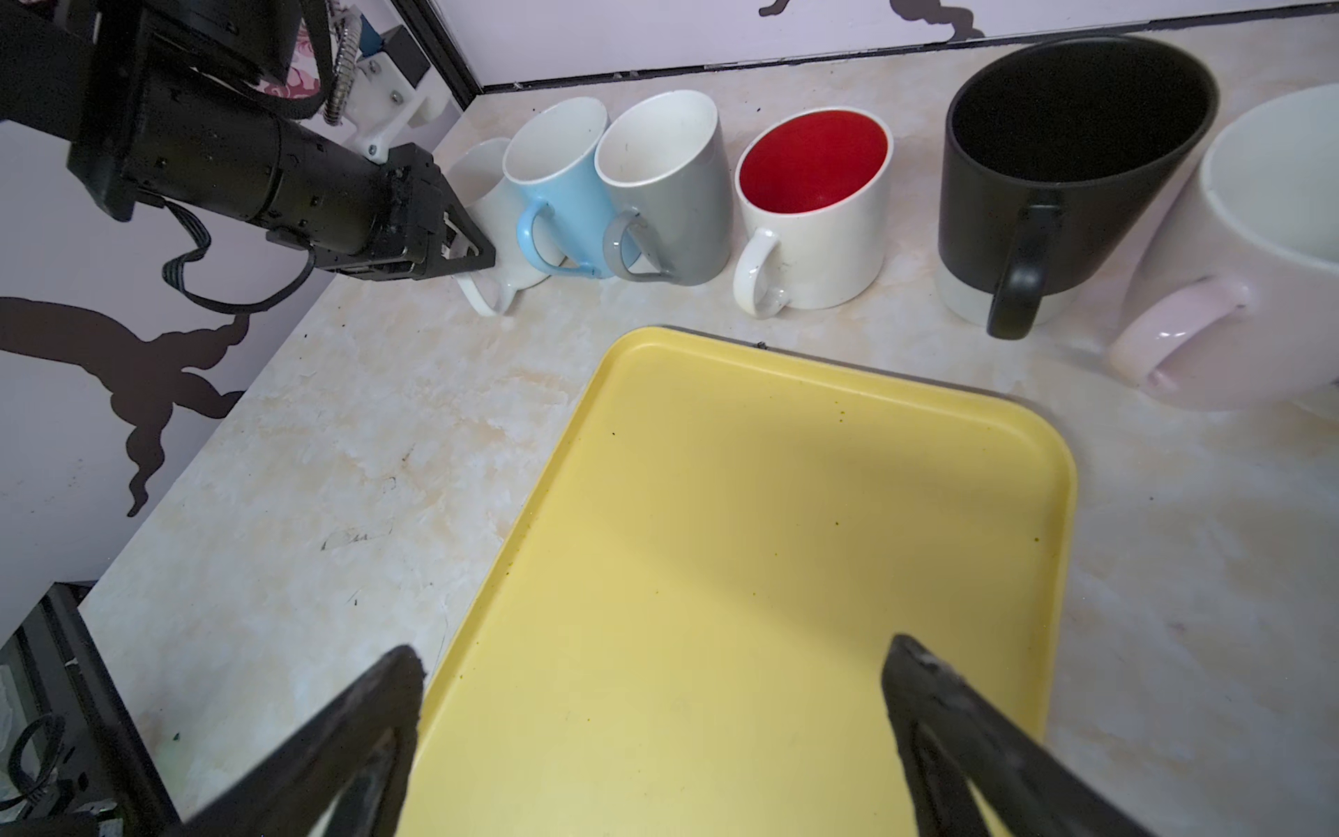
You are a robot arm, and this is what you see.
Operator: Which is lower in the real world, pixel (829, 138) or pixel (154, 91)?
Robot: Pixel (829, 138).
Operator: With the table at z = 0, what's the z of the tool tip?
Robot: 16.5 centimeters.
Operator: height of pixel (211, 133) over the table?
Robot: 21.5 centimeters.
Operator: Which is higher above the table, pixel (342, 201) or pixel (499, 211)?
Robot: Pixel (342, 201).
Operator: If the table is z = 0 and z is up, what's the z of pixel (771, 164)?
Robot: 6.8 centimeters.
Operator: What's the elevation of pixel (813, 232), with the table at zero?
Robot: 7.0 centimeters.
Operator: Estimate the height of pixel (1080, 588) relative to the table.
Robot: 0.0 centimeters.
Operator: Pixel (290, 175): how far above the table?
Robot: 18.4 centimeters.
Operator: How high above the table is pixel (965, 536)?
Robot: 0.0 centimeters.
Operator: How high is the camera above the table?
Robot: 26.5 centimeters.
